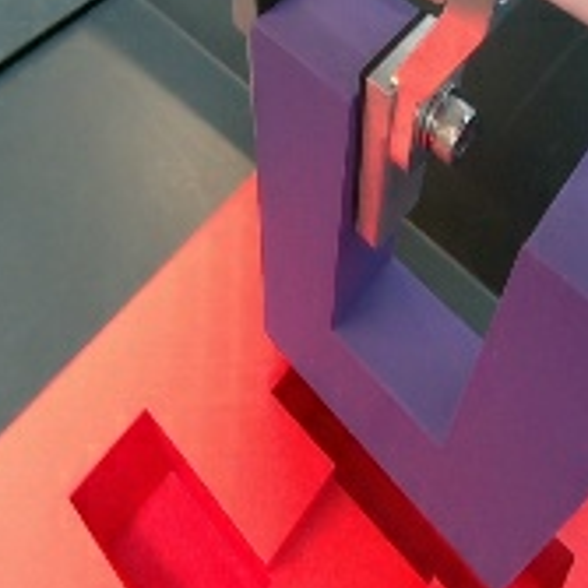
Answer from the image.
Find out if the spot at (406, 22) is farther than 0.06 meters from the camera
True or false?
true
Next, the distance between the spot at (406, 22) and the spot at (378, 350). (Unit: m) Leave out the unit.
0.072
which is deeper the spot at (378, 350) or the spot at (170, 283)
spot at (170, 283)
closer to camera: the spot at (174, 522) or the spot at (160, 8)?
spot at (174, 522)
Tell me which of the spot at (565, 96) and the spot at (290, 195) sits nearer to the lens.
spot at (290, 195)
Estimate the distance that separates the spot at (565, 96) and the spot at (170, 283). (Unit: m) Leave out the unit.
0.175
